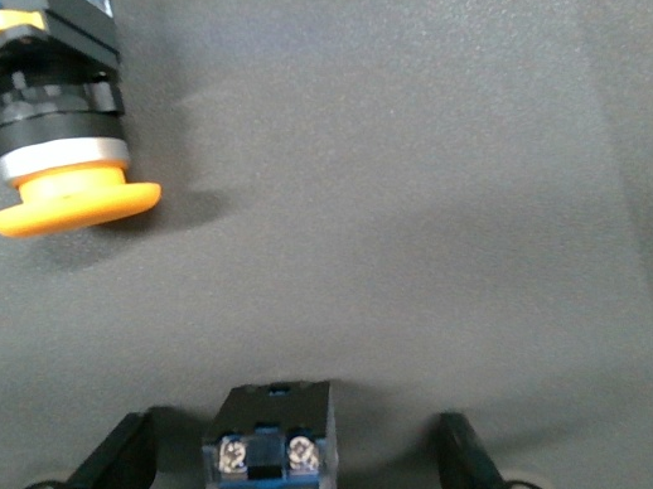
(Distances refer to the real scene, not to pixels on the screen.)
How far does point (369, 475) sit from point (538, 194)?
0.321ft

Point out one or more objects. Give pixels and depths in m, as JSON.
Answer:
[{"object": "blue-based switch", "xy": [270, 470], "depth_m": 0.113}, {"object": "yellow-capped button", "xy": [44, 117], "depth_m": 0.106}]

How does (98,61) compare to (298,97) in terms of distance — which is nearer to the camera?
(98,61)

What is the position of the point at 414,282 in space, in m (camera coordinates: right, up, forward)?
(0.025, -0.011, 0.142)

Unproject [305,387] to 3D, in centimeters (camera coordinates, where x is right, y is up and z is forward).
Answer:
(-0.6, -4.1, 14.0)

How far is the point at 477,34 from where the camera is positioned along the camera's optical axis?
5.29 inches

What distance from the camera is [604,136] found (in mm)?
137

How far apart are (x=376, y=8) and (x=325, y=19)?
0.01m

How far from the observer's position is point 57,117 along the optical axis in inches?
4.21

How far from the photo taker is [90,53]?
0.11 meters

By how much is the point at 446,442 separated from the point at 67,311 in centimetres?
11.7

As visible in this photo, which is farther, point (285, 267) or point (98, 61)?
point (285, 267)

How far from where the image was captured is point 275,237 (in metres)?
0.14

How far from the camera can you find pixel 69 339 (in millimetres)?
145

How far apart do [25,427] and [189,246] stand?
0.258 ft

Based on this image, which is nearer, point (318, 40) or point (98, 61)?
point (98, 61)

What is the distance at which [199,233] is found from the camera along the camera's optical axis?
0.462 feet

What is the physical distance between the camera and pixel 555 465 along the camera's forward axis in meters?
0.15
